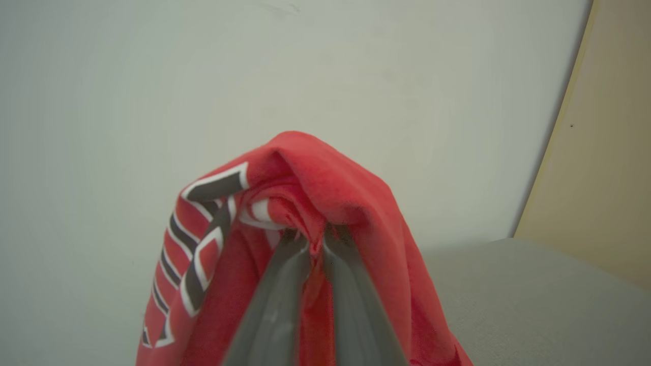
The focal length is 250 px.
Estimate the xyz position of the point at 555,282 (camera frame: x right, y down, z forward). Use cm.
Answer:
(48.3, 20.9, 49.5)

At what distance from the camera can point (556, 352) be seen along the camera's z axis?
34.4cm

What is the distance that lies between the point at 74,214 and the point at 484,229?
1109mm

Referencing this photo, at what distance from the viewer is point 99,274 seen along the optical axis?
428 millimetres

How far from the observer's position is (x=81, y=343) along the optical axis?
453 millimetres

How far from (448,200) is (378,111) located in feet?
1.275

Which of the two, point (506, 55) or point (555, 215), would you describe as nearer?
point (506, 55)

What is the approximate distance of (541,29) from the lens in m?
0.636

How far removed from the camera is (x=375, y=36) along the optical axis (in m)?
0.471

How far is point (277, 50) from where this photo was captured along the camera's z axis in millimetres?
417

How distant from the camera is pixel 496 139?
739 millimetres

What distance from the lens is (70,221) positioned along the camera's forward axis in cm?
38.4

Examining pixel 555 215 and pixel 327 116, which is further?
pixel 555 215

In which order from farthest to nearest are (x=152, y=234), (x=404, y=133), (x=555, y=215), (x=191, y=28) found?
(x=555, y=215) → (x=404, y=133) → (x=152, y=234) → (x=191, y=28)

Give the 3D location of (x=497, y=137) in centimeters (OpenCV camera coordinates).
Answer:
(52.2, -13.5, 73.6)

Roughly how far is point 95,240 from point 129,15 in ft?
1.175

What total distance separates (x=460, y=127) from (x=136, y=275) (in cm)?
80.5

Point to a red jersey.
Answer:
(325, 173)
